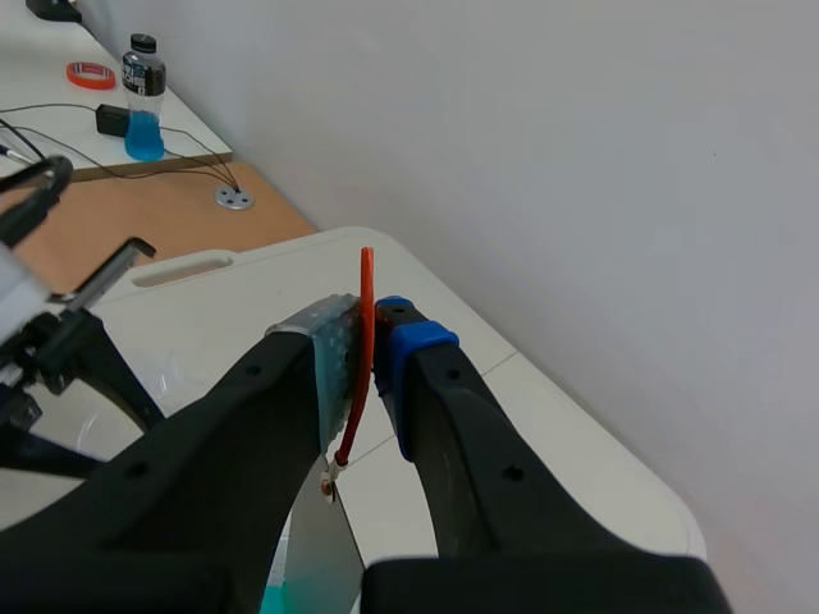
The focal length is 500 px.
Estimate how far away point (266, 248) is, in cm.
57.9
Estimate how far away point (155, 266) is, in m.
0.515
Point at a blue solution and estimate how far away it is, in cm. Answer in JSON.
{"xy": [143, 140], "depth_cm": 94.6}
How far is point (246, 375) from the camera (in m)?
0.086
